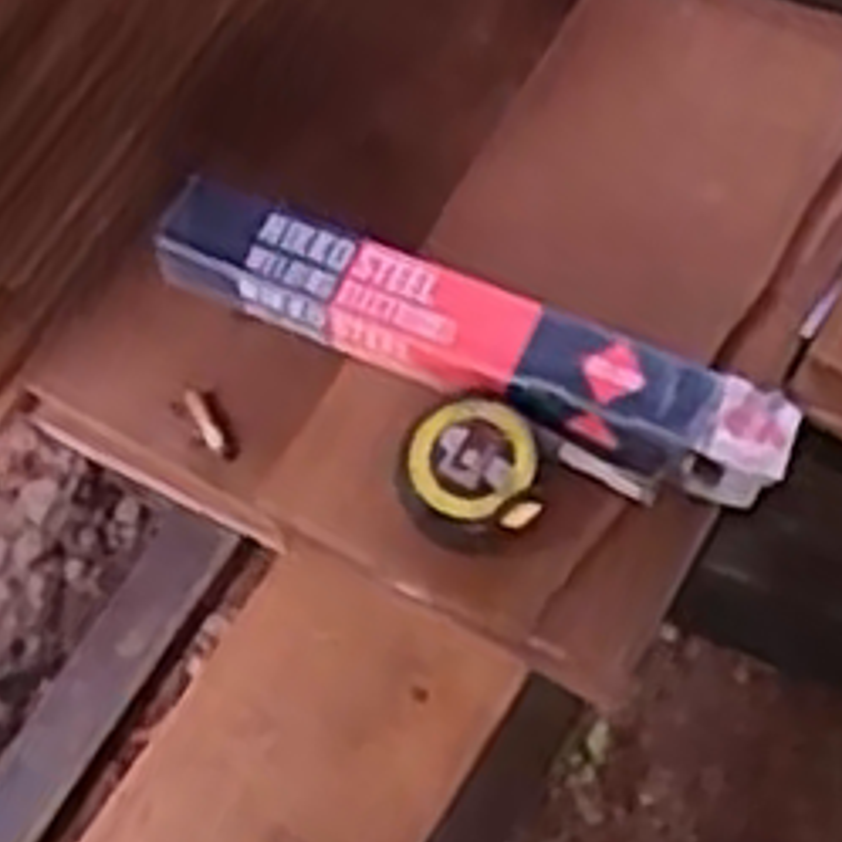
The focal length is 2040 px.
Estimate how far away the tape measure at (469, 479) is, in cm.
103.2
